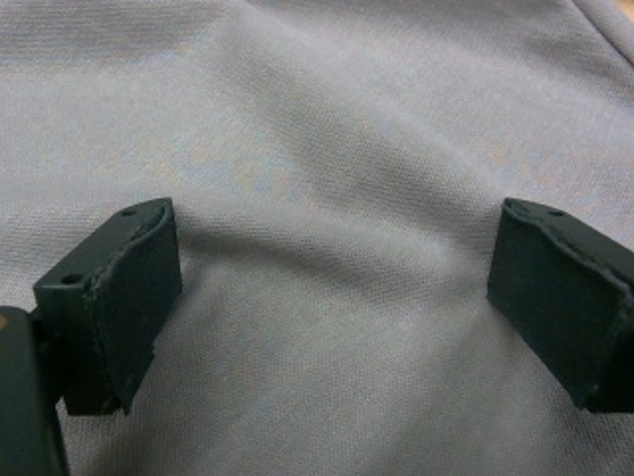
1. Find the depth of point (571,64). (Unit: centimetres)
It's roughly 15.1 centimetres from the lens.
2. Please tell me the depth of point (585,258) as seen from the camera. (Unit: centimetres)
I'd say 8.0 centimetres.
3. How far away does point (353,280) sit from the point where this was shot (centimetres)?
It's 11.6 centimetres away.
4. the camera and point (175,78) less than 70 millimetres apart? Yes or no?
No.
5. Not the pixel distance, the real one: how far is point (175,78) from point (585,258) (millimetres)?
They're about 128 millimetres apart.
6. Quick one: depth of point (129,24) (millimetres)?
142 millimetres.
